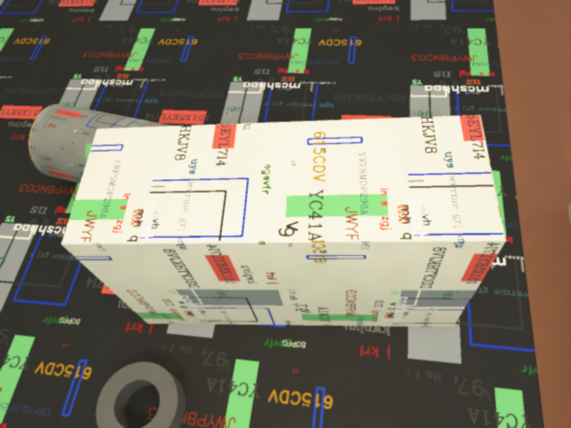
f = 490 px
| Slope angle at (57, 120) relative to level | 1° |
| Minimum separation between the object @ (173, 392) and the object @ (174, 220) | 3 cm |
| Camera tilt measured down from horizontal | 59° |
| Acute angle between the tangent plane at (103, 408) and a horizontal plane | 0° |
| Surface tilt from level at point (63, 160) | 58° |
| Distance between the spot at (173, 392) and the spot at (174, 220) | 14 cm |
